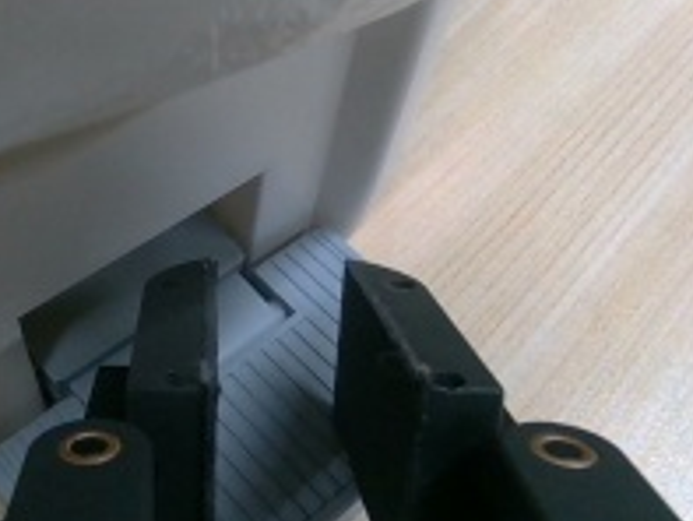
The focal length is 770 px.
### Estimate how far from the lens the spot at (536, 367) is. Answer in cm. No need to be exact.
Maybe 14 cm.

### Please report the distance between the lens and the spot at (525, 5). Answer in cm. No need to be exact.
Roughly 21 cm from the viewpoint.

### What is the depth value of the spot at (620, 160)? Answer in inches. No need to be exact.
7 in, roughly.

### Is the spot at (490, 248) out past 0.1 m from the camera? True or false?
true

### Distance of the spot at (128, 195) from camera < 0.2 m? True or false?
true

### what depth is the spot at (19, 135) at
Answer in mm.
Maybe 41 mm.

